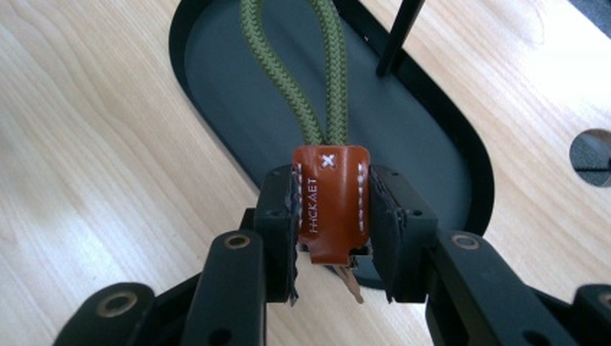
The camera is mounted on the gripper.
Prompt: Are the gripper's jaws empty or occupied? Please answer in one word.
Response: Occupied

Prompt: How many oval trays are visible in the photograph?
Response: There is one oval tray visible.

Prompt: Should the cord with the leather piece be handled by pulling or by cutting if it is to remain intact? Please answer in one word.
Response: Pulling

Prompt: Check which of the dark oval tray near (216, 123) and pixel (199, 290) is farther from the camera.
Response: the dark oval tray near (216, 123)

